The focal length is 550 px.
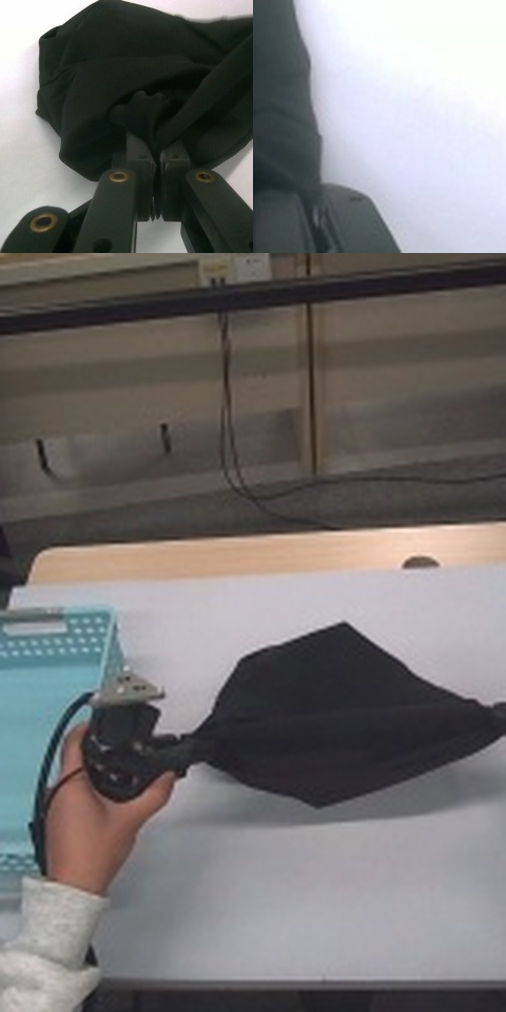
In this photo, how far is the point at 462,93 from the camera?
266 millimetres

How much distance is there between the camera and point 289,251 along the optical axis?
82 millimetres

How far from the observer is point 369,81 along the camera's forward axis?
262 millimetres

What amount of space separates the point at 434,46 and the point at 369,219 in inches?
8.04

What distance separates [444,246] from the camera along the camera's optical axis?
0.201 m

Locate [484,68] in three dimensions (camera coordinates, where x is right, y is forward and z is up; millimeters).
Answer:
(48, 283, 26)

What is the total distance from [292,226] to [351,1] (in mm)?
233

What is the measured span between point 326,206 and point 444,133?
0.148 meters

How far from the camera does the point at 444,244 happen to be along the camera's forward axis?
0.202 metres

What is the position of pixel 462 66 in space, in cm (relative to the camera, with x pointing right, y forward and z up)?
(3.8, 28.2, 2.8)

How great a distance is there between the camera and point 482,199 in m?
0.221

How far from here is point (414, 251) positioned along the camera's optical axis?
19.7 cm

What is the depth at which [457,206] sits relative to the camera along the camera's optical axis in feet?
0.709

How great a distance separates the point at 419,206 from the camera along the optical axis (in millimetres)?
213

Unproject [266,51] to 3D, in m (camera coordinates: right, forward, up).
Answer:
(-0.047, 0.227, 0.031)

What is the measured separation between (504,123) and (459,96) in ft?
0.077
